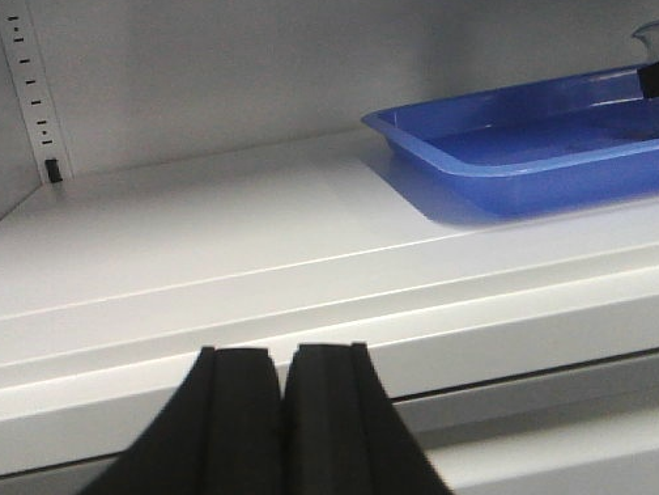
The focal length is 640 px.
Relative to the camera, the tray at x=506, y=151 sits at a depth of 47.9 cm.
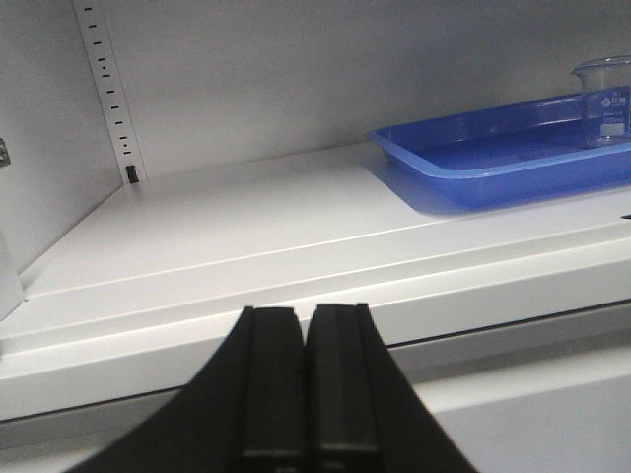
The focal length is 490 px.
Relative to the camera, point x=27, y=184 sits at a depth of 39.7 cm.
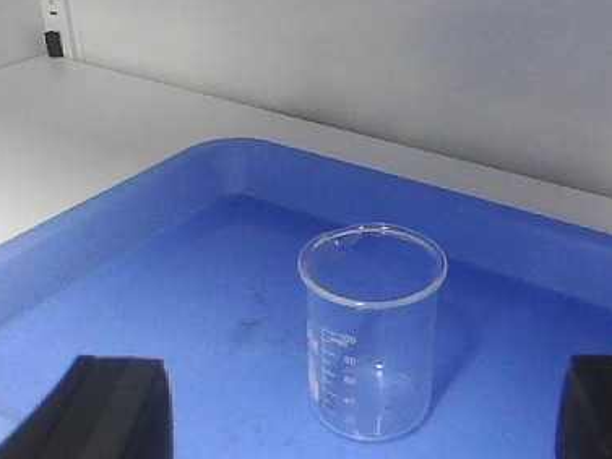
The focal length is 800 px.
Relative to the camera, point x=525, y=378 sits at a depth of 36.8 cm.
